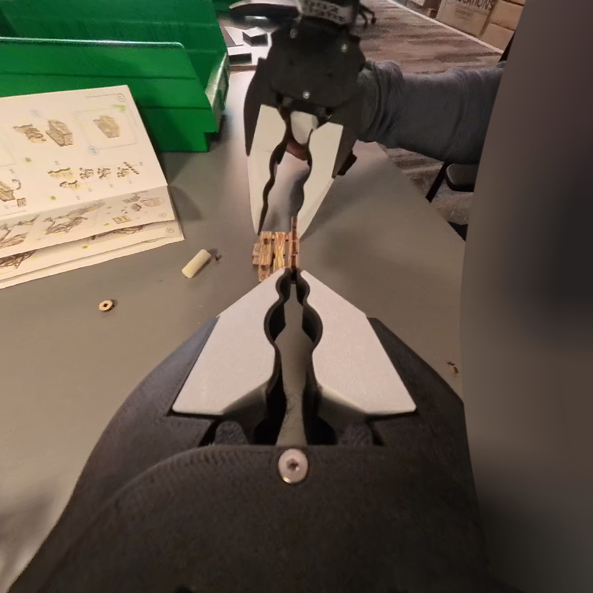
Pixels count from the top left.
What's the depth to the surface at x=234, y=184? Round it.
About 28cm
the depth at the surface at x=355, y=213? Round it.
About 26cm
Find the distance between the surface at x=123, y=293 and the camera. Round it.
About 20cm
